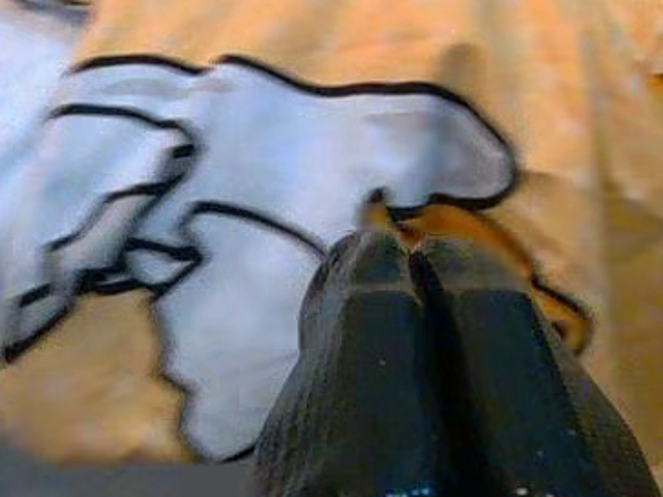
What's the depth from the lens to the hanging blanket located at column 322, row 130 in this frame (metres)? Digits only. 0.353
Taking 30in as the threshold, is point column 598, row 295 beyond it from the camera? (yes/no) no
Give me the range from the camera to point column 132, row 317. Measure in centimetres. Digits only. 34.8
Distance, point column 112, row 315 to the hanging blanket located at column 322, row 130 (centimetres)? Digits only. 12.8
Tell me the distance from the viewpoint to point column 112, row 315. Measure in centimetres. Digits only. 34.6
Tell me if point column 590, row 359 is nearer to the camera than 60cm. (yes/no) yes
